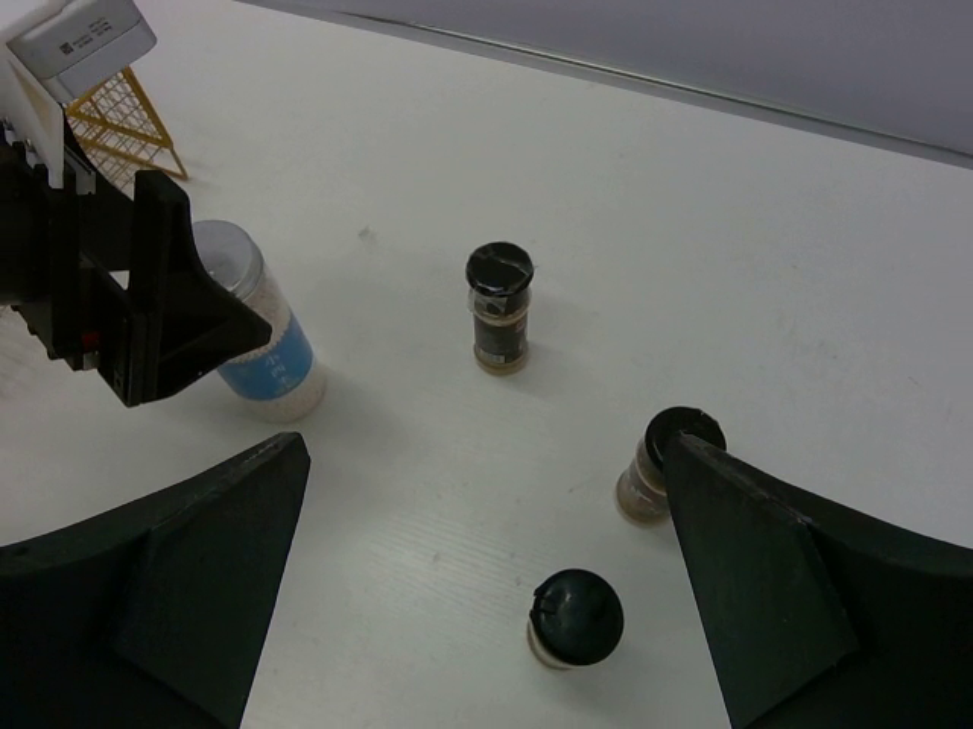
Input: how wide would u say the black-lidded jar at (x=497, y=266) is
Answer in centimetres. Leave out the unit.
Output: 3.6
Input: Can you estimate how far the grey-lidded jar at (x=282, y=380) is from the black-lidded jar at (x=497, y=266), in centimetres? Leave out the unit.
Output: 15.5
